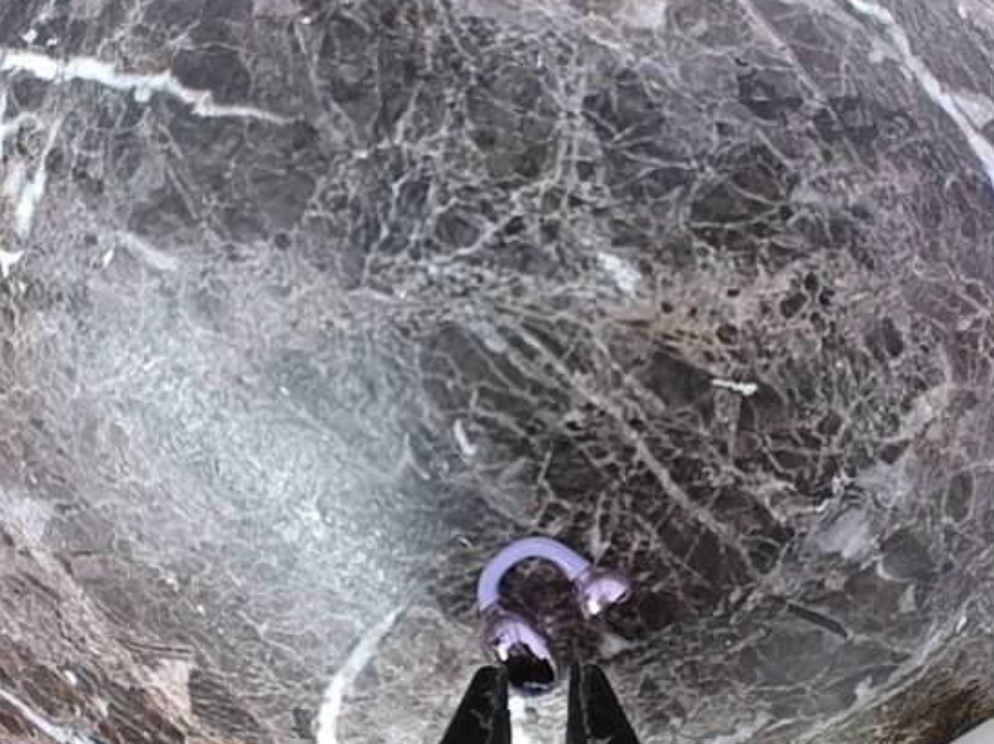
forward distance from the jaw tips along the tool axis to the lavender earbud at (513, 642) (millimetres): 15
